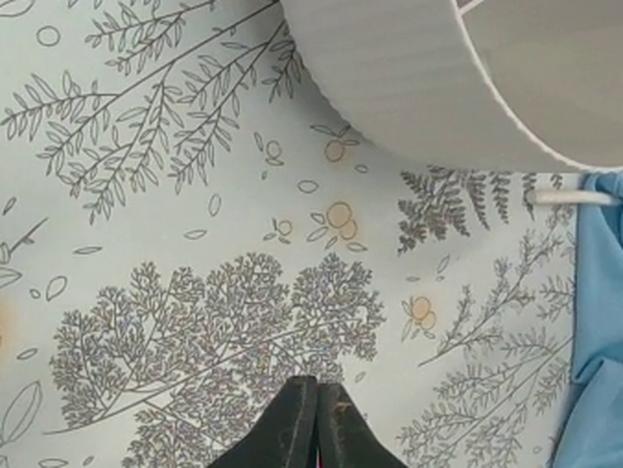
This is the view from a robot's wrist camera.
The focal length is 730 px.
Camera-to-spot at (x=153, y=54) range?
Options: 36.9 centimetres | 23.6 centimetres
23.6 centimetres
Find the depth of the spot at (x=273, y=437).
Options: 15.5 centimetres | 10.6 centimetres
10.6 centimetres
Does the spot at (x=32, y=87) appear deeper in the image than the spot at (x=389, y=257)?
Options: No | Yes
No
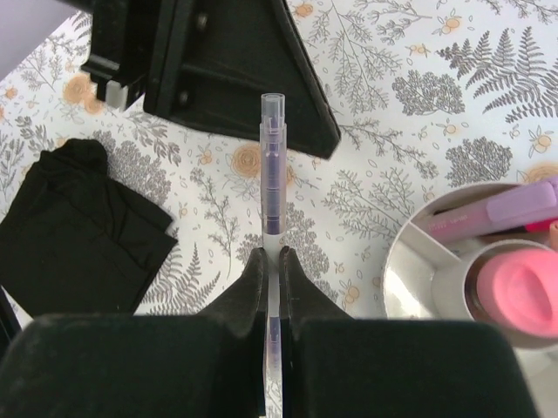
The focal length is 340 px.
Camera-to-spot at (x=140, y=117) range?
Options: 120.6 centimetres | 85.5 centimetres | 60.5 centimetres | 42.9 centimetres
42.9 centimetres
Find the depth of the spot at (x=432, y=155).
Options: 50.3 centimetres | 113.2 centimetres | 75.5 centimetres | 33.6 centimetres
33.6 centimetres
